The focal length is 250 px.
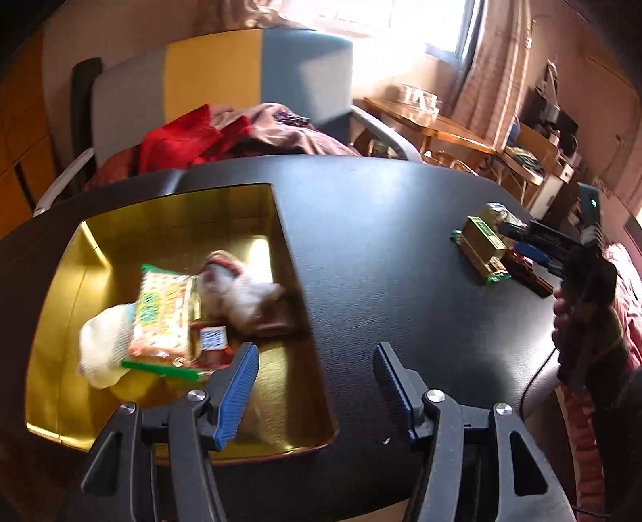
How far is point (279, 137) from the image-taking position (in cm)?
57.7

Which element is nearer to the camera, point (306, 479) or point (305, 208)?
point (306, 479)

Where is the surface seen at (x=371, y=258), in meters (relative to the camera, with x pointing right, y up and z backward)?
(0.062, 0.004, -0.300)

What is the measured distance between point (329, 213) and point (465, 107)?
1.514 m

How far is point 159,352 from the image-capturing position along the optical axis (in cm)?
14.2

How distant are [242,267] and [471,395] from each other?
0.253 meters

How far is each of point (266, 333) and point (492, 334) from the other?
10.34 inches

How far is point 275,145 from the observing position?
57.1cm

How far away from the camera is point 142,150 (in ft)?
1.836

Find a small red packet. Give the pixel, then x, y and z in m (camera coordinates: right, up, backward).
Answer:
[214, 342], at (-0.081, -0.061, -0.168)

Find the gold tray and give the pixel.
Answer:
[58,354]

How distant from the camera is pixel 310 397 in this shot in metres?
0.176

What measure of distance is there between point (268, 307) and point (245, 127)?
55.0 cm

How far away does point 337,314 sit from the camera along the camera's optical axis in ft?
0.785

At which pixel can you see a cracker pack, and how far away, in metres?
(167,318), 0.163 metres

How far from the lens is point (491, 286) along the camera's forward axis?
11.74 inches

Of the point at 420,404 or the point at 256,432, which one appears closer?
the point at 420,404

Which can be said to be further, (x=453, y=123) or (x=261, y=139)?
(x=453, y=123)

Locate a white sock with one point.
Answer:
(103, 342)

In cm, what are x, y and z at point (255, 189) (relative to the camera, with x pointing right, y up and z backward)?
(-7.8, 8.7, -28.4)

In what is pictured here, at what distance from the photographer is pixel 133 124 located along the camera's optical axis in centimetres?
66.6
